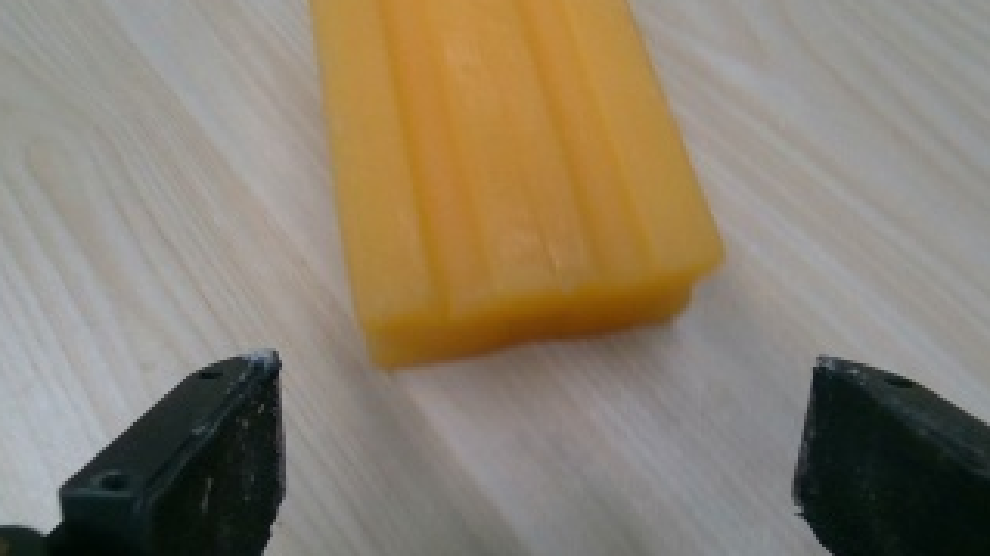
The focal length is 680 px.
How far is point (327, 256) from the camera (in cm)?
16.0
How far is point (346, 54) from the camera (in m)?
0.144
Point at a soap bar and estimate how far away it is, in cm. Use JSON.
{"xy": [532, 231], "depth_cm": 13.2}
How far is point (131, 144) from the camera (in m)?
0.170
